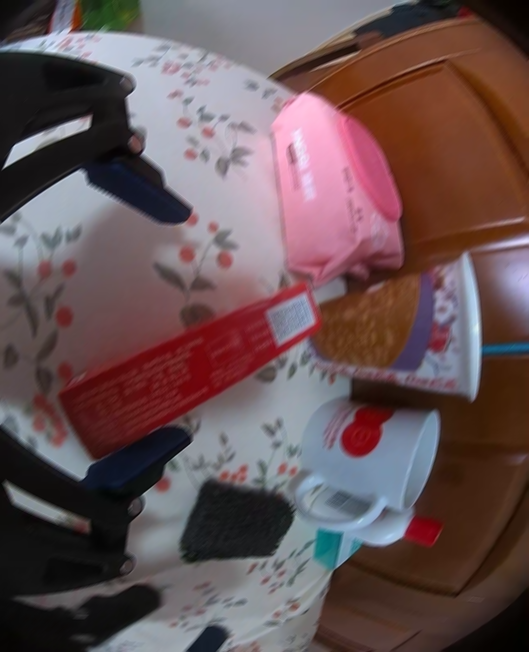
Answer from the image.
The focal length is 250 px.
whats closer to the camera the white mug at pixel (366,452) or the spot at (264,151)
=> the white mug at pixel (366,452)
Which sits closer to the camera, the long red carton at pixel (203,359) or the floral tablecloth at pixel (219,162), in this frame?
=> the long red carton
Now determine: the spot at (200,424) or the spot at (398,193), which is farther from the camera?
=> the spot at (398,193)
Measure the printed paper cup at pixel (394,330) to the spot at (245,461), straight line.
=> 13.1 cm
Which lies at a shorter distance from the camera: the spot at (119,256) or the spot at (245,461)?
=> the spot at (119,256)
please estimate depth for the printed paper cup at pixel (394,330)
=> 12.6 cm
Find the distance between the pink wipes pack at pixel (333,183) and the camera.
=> 14.6 cm
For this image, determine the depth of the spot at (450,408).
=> 15.3 cm
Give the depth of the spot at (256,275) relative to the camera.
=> 17.5 cm
